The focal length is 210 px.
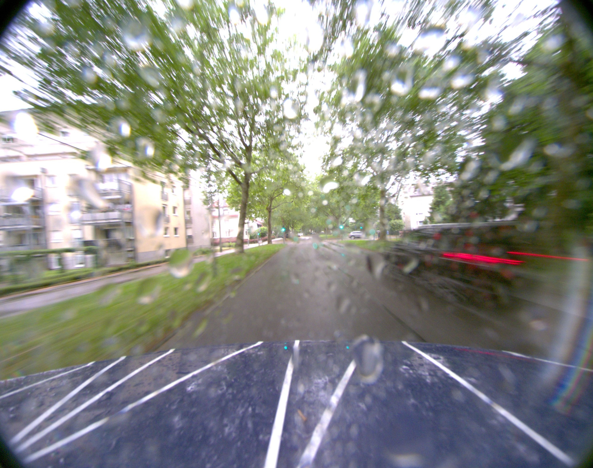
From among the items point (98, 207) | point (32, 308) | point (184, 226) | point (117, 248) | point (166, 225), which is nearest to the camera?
point (32, 308)

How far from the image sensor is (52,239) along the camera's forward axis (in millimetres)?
20618

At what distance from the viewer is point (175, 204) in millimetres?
26896

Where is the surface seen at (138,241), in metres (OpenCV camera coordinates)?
(-15.70, 0.50, 20.60)

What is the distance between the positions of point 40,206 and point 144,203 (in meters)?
12.7

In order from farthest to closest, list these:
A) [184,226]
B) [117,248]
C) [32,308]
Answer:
[184,226] > [117,248] > [32,308]

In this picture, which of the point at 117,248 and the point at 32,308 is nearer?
the point at 32,308

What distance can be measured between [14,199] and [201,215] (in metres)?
16.7

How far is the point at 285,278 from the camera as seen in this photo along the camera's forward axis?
782cm

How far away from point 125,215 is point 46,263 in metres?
9.57

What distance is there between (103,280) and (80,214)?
13.3 metres

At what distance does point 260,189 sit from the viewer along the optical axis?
2260cm

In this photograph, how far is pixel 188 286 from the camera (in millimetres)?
6841

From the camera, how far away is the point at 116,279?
10917 millimetres

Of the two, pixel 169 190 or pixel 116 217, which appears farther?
pixel 169 190

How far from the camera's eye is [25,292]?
27.3 feet

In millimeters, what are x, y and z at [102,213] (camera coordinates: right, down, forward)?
(-17741, -2076, 18938)

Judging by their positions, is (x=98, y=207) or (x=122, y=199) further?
(x=98, y=207)

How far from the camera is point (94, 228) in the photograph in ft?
65.8

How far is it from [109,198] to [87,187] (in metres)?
2.10

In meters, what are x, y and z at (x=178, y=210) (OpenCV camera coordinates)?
(-15.77, -3.44, 27.65)

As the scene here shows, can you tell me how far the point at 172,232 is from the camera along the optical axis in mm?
25996

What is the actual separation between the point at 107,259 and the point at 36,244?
605cm
